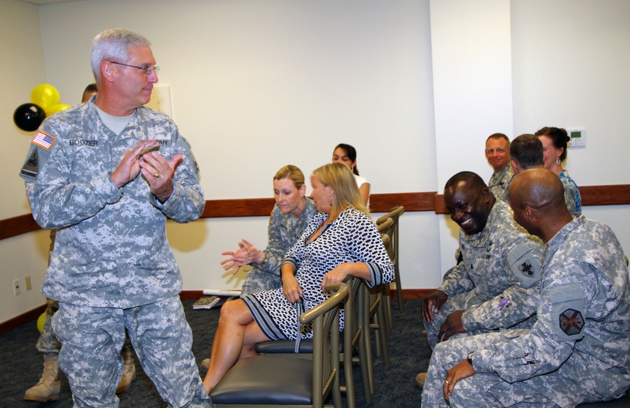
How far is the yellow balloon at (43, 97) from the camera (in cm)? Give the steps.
Edge pixels: (30, 96), (59, 96)
True size ≈ 25.8 cm
Apparent size = 59 − 30 = 29 px
Focal length ≈ 550 px
Depth = focal length × true size ÷ apparent size = 550 × 25.8 ÷ 29 = 489.3 cm
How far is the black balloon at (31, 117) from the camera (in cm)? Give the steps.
Edge pixels: (13, 117), (45, 117)
True size ≈ 26.7 cm
Apparent size = 45 − 13 = 32 px
Depth = focal length × true size ÷ apparent size = 550 × 26.7 ÷ 32 = 458.9 cm
